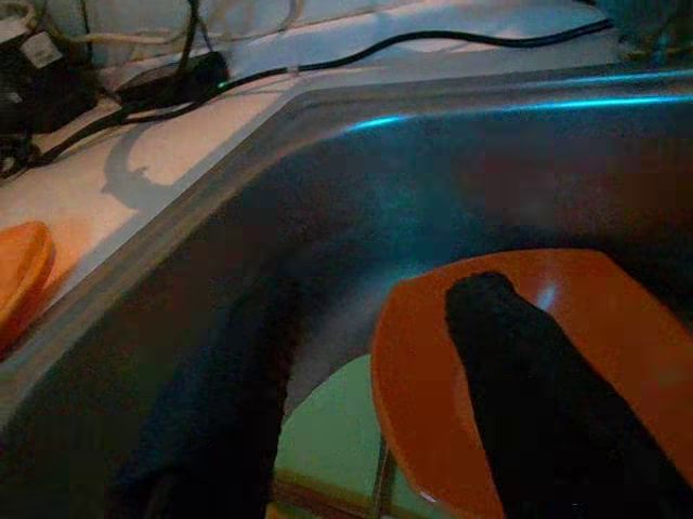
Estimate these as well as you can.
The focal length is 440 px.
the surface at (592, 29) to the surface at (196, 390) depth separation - 9 inches.
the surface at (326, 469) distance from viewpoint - 13 inches.
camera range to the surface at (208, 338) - 3 inches.
